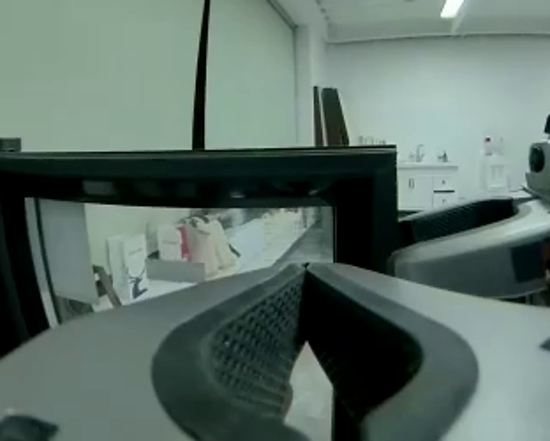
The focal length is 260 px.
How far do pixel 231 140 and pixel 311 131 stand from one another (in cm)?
151.7

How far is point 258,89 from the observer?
220.3 centimetres

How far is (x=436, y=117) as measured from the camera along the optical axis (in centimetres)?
324.6

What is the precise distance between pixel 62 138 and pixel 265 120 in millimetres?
1834

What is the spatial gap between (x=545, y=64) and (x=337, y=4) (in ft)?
11.301

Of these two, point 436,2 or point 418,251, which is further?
point 436,2

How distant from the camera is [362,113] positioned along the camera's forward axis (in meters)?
3.624

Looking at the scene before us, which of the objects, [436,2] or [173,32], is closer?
[173,32]

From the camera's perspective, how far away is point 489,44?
2.655 m

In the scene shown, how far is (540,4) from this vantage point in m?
1.744

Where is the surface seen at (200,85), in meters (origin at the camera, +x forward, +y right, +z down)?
(1.546, -0.506, -0.837)

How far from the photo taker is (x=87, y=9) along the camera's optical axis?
76.6cm

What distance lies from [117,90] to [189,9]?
0.760 meters

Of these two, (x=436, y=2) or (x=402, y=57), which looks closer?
(x=436, y=2)

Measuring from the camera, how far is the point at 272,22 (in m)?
2.255

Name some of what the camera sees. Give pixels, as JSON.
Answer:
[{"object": "door", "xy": [205, 186]}]

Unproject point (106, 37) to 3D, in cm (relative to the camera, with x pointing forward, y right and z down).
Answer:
(89.9, -77.7, -73.6)

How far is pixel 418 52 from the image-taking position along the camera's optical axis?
3.093 metres
